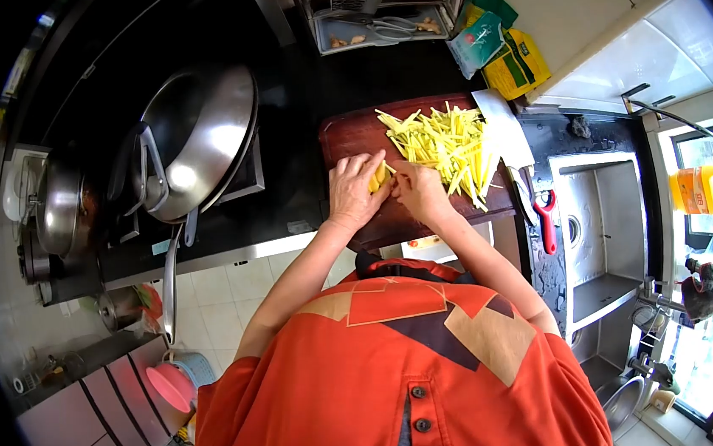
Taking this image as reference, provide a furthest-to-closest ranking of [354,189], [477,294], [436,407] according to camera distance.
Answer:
[354,189] → [477,294] → [436,407]

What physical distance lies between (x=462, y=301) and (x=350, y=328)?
0.382ft

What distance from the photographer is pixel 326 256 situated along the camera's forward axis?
1.314ft

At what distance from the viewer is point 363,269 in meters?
0.39

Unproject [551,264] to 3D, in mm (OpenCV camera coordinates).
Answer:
(432, 87, 459)

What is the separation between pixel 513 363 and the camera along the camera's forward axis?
17.8 cm

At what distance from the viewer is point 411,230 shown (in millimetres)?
462

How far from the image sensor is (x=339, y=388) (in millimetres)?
186

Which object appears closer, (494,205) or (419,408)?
(419,408)

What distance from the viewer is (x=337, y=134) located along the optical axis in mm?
478

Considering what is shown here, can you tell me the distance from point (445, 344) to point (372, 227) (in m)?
0.28

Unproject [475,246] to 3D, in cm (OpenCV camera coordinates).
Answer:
(16.4, 3.0, 33.3)

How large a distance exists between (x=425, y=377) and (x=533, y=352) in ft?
0.37

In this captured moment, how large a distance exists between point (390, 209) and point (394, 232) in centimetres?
4.3

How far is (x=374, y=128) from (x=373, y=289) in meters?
0.32

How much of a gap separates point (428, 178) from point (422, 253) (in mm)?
289

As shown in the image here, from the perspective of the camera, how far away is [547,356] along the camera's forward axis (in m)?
0.18

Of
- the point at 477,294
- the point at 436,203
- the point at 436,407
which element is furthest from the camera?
the point at 436,203

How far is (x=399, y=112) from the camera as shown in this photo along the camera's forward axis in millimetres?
460

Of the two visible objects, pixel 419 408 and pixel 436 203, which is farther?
pixel 436 203

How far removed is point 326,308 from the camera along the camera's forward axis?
25.6cm

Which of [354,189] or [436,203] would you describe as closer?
[436,203]

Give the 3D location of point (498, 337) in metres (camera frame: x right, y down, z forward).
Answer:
(0.133, 0.107, 0.201)
